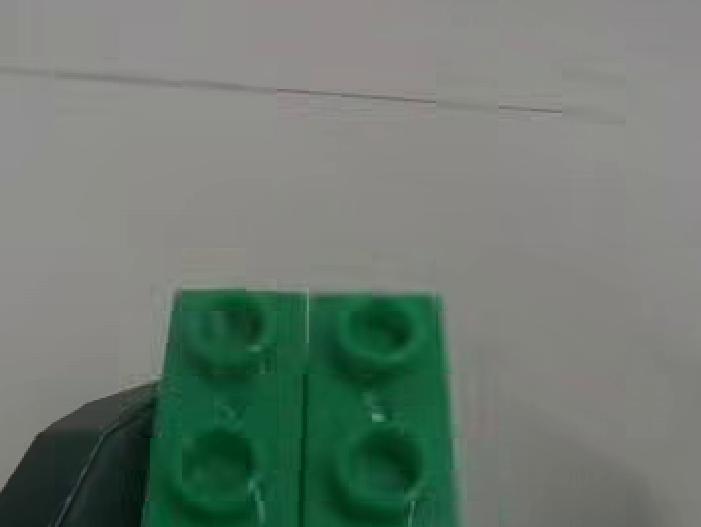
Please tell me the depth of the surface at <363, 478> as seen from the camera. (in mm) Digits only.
84
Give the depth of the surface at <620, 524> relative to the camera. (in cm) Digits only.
11.1
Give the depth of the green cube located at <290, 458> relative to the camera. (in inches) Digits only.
3.2
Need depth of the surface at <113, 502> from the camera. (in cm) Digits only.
7.2
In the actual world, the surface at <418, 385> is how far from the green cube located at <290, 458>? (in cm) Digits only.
1.8
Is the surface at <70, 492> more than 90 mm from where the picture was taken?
no
